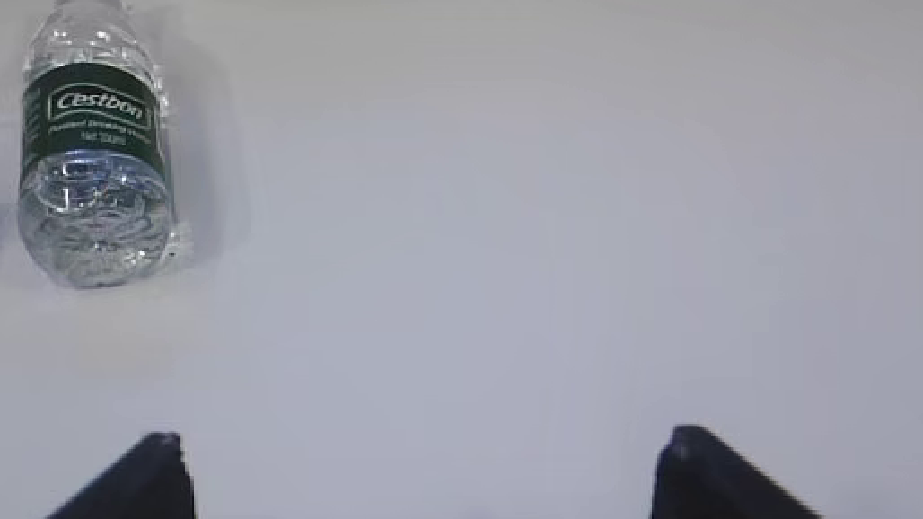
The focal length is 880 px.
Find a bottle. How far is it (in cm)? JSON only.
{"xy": [92, 130], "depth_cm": 36.8}
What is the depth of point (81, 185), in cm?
35.7
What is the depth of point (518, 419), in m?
0.35
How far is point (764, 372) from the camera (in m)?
0.35
